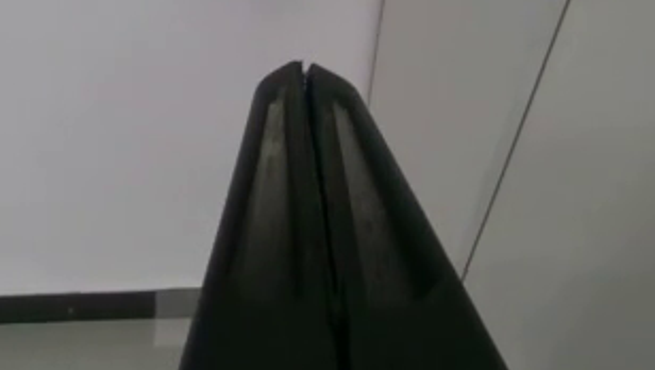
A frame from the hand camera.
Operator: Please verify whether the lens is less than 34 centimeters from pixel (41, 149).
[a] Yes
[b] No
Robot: [b] No
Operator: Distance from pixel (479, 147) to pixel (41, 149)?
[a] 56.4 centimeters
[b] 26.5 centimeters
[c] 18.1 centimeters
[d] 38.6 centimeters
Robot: [a] 56.4 centimeters
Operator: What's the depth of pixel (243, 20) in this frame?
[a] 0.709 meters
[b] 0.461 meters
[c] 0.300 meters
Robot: [a] 0.709 meters
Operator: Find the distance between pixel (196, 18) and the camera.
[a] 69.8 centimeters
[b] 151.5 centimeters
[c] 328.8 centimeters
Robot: [a] 69.8 centimeters
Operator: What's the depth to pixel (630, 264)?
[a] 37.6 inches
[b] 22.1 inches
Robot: [b] 22.1 inches
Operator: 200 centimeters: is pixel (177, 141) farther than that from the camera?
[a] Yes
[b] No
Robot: [b] No
